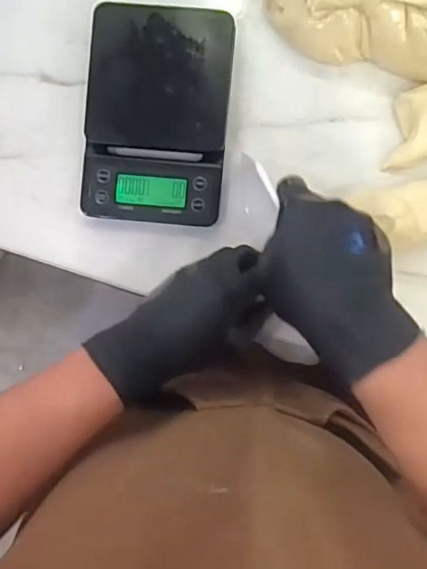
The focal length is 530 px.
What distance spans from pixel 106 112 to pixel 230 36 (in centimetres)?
13.1

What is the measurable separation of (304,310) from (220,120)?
0.719 feet

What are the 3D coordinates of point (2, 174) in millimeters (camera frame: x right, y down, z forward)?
(-204, -106, 518)

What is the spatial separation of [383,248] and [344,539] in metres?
0.193

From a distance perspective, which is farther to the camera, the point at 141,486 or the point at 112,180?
the point at 112,180

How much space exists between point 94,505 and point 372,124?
407mm

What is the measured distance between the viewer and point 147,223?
0.503 meters

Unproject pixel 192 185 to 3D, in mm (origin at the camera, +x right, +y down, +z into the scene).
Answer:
(-20, -91, 495)

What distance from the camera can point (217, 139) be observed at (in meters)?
0.484

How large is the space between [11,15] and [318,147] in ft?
1.042

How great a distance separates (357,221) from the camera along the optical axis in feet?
1.204

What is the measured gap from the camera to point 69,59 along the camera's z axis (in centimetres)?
50.7

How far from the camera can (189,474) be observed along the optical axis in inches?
12.36

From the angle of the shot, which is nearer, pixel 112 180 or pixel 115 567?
pixel 115 567

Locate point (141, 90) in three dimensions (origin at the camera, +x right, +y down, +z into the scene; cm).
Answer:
(-6.4, -17.4, 48.1)

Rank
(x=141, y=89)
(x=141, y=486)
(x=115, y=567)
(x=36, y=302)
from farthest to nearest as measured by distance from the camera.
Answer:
(x=36, y=302) → (x=141, y=89) → (x=141, y=486) → (x=115, y=567)

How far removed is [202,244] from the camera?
19.76 inches

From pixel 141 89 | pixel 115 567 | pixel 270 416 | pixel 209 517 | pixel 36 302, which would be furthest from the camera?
pixel 36 302

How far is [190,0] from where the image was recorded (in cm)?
51.5

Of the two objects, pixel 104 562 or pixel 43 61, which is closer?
pixel 104 562

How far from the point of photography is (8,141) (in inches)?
20.38

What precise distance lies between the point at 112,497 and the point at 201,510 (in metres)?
0.057

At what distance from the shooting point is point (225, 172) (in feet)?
1.659
